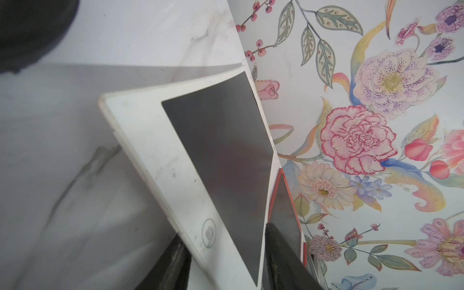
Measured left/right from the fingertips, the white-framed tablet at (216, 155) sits 1 centimetre left.
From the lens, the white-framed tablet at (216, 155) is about 12 centimetres away.
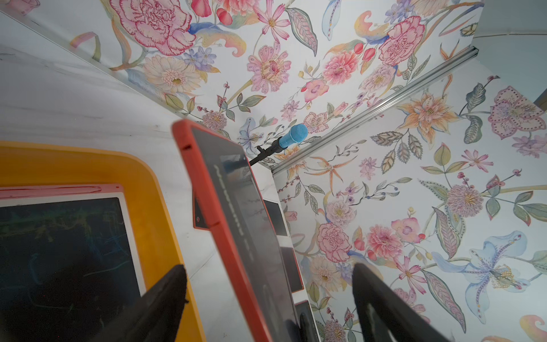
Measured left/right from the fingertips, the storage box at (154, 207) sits 19 centimetres left.
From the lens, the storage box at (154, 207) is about 32 centimetres away.
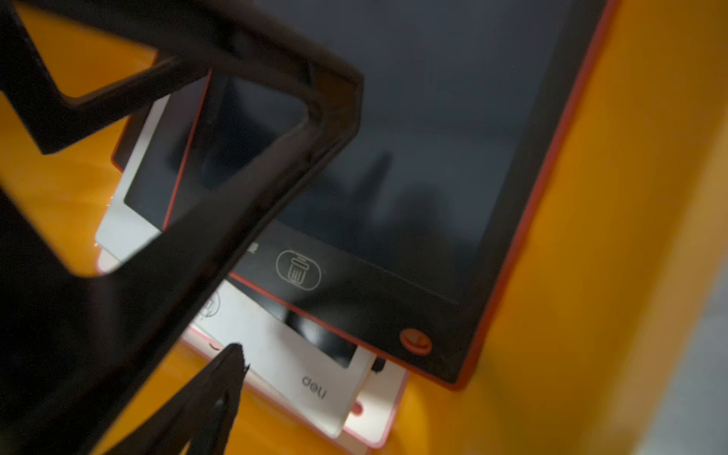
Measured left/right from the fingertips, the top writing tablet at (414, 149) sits 2 centimetres right.
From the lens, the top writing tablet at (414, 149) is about 9 centimetres away.
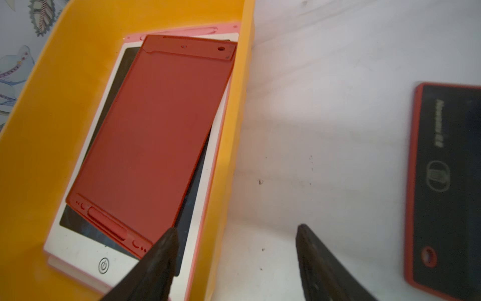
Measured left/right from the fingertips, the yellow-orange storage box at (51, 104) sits 20 centimetres left.
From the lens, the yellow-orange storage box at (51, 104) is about 19 centimetres away.
